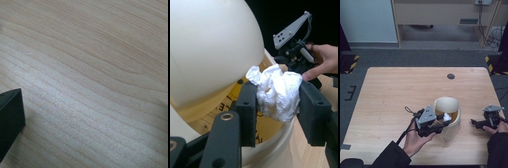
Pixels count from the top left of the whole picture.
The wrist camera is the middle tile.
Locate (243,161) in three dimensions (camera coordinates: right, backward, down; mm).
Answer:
(-5, -76, 39)

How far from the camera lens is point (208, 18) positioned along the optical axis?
8.8cm

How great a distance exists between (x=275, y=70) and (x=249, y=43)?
2.7cm

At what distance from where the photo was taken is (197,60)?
85 millimetres

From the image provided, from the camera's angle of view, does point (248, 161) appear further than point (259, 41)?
No

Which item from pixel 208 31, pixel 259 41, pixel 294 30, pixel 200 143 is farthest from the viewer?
pixel 294 30

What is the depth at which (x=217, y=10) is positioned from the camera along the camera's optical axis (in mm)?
92

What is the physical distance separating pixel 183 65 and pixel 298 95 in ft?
0.22

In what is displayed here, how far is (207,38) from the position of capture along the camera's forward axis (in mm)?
87

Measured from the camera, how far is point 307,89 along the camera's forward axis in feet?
0.29

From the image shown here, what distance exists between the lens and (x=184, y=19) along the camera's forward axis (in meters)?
0.08

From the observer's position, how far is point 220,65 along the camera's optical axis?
9.5 cm

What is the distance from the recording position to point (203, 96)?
0.10 m

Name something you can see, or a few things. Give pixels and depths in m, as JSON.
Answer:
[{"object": "domed swing lid", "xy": [199, 49], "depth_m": 0.085}, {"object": "crumpled white paper ball", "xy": [277, 91], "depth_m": 0.090}]

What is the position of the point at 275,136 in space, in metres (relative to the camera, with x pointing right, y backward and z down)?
(0.016, -0.107, 0.037)

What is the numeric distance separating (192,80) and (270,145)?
0.07m

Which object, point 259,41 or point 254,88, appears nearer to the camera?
point 254,88

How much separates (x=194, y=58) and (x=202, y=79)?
13mm
